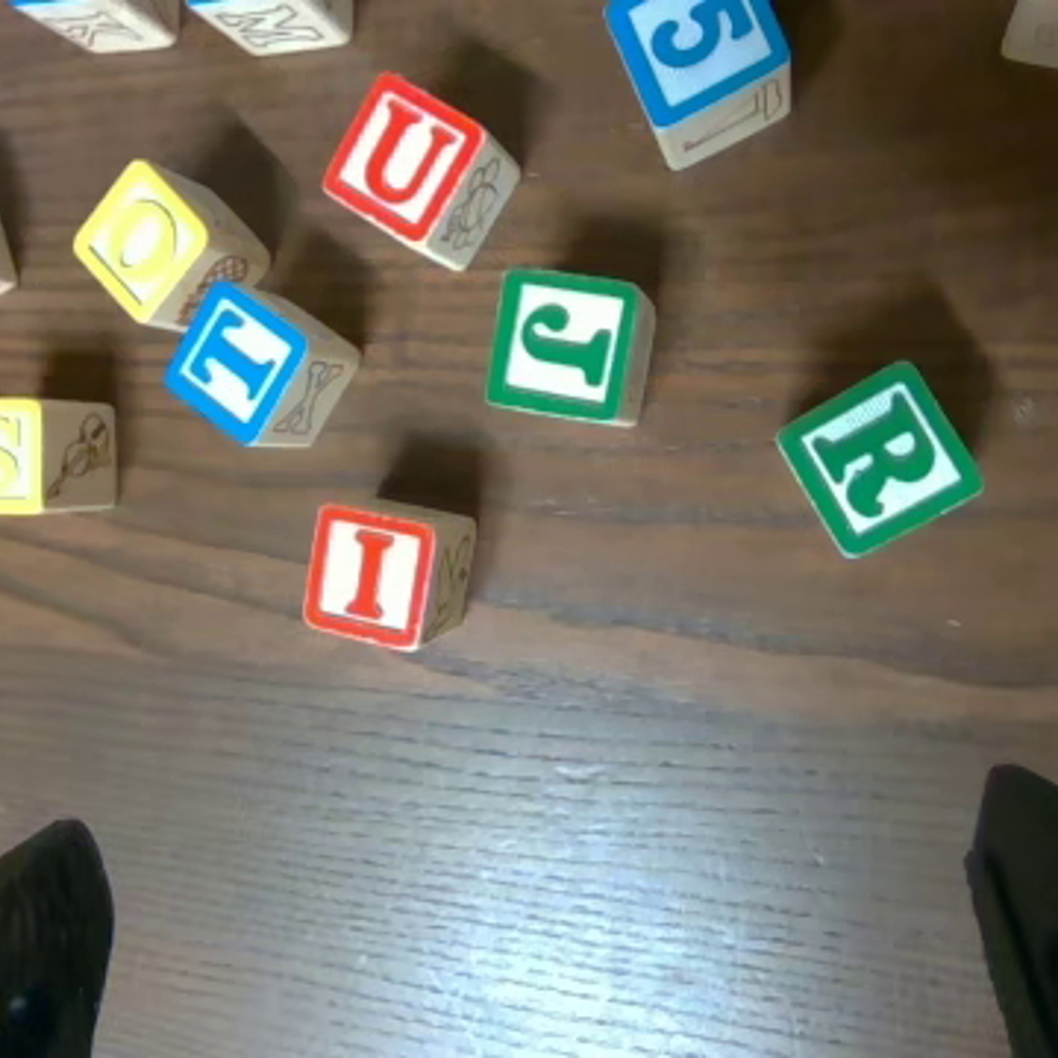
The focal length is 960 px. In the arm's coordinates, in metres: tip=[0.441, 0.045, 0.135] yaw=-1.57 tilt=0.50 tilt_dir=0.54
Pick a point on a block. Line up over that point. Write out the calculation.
Block: pixel (421, 174)
Spot straight below the gripper: (669, 665)
Offset right in the picture ≈ -0.052 m
Offset up in the picture ≈ 0.112 m
Picture right, in the arm's axes = (cos(yaw), sin(yaw)) = (cos(-1.57), sin(-1.57)) = (0.001, -1.000)
Picture up, in the arm's axes = (-sin(yaw), cos(yaw)) = (1.000, 0.001)
Move = offset right × picture right + offset up × picture up = -0.052 × (0.001, -1.000) + 0.112 × (1.000, 0.001) = (0.112, 0.052) m
Target = tip + move = (0.441, 0.045) + (0.112, 0.052) = (0.553, 0.097) m
Distance to move = √(0.112² + 0.052²) = 0.123 m
Already lined up (within 0.02 m)? 0.123 ≥ 0.02, so no
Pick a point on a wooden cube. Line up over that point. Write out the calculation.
Wooden cube: pixel (389, 562)
Spot straight below the gripper: (669, 665)
Offset right in the picture ≈ -0.061 m
Offset up in the picture ≈ 0.026 m
Picture right, in the arm's axes = (cos(yaw), sin(yaw)) = (cos(-1.57), sin(-1.57)) = (0.001, -1.000)
Picture up, in the arm's axes = (-sin(yaw), cos(yaw)) = (1.000, 0.001)
Move = offset right × picture right + offset up × picture up = -0.061 × (0.001, -1.000) + 0.026 × (1.000, 0.001) = (0.026, 0.061) m
Target = tip + move = (0.441, 0.045) + (0.026, 0.061) = (0.467, 0.106) m
Distance to move = √(0.026² + 0.061²) = 0.066 m
Already lined up (within 0.02 m)? 0.066 ≥ 0.02, so no
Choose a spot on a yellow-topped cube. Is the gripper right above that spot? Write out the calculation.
Yellow-topped cube: pixel (168, 245)
Spot straight below the gripper: (669, 665)
Offset right in the picture ≈ -0.118 m
Offset up in the picture ≈ 0.102 m
Picture right, in the arm's axes = (cos(yaw), sin(yaw)) = (cos(-1.57), sin(-1.57)) = (0.001, -1.000)
Picture up, in the arm's axes = (-sin(yaw), cos(yaw)) = (1.000, 0.001)
Move = offset right × picture right + offset up × picture up = -0.118 × (0.001, -1.000) + 0.102 × (1.000, 0.001) = (0.102, 0.118) m
Target = tip + move = (0.441, 0.045) + (0.102, 0.118) = (0.543, 0.163) m
Distance to move = √(0.102² + 0.118²) = 0.156 m
Lined up (within 0.02 m)? 0.156 ≥ 0.02, so no
